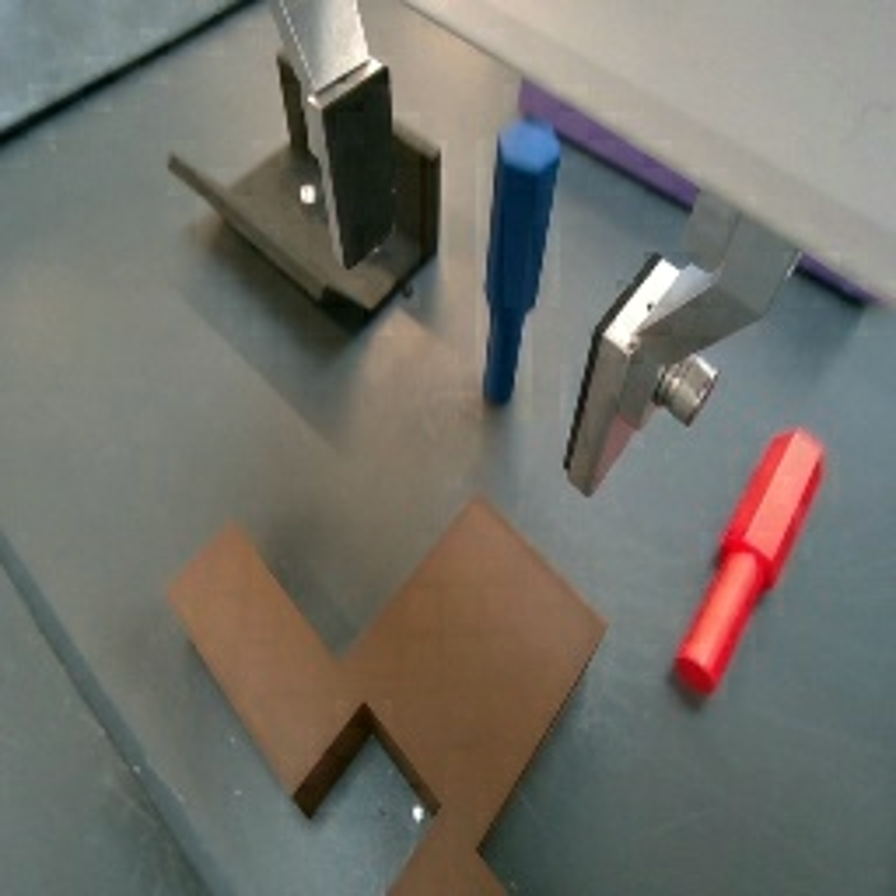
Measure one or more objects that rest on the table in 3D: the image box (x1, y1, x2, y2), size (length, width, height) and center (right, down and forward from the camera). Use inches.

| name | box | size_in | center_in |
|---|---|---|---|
| red plastic peg | [676, 430, 826, 693] | [4.0, 0.9, 0.8] | [4.8, 1.3, 8.8] |

